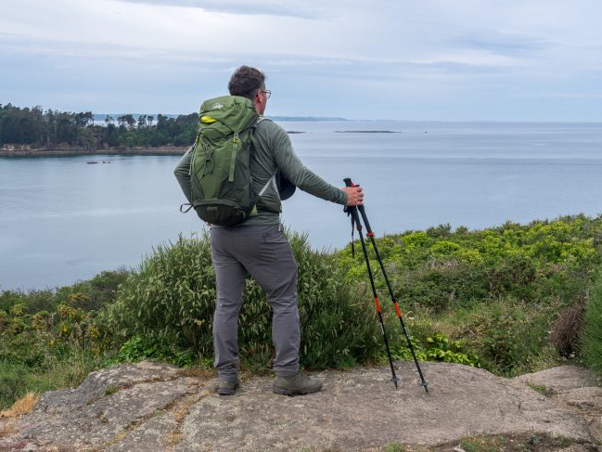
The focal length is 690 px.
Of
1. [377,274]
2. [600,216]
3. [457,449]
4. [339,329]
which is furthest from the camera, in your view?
[600,216]

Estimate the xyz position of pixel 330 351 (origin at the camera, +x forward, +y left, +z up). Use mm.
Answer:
(5809, -250, -1054)

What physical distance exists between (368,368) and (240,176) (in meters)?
2.11

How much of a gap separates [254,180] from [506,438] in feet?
7.84

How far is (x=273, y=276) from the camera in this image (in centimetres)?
488

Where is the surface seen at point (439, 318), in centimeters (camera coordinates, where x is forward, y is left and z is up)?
(974, -196, -131)

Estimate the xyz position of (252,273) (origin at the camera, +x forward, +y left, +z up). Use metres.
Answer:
(4.90, 0.34, -0.34)

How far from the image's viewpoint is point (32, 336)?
1027cm

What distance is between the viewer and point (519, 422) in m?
4.62

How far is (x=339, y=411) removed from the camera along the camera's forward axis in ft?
15.7

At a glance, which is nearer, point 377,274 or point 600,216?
point 377,274

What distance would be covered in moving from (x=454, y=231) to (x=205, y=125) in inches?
633

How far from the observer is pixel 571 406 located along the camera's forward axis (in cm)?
510

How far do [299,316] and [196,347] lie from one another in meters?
1.10

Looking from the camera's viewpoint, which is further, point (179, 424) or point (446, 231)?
point (446, 231)

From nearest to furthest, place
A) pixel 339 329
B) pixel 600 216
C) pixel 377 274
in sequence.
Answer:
pixel 339 329 < pixel 377 274 < pixel 600 216

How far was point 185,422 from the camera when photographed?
4.71 m

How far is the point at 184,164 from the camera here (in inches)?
198

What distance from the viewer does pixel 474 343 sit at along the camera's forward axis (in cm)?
775

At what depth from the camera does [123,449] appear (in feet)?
14.4

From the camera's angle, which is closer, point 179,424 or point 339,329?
point 179,424

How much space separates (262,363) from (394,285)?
19.6ft

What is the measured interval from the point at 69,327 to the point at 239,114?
5367mm
